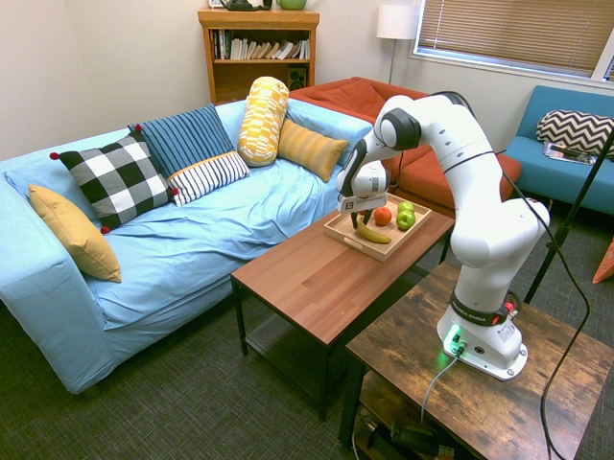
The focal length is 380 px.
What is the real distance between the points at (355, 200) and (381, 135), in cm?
39.3
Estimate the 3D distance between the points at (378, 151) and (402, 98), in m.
0.168
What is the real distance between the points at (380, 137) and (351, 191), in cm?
22.6
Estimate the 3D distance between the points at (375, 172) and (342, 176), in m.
0.111
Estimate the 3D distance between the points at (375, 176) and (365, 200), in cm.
19.6
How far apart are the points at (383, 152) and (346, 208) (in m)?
0.374
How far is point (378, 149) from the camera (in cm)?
110.6
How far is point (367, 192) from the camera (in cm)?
128.1
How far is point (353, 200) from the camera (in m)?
1.435
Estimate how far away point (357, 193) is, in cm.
127.1
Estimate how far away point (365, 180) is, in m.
1.263
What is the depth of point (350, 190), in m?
1.256
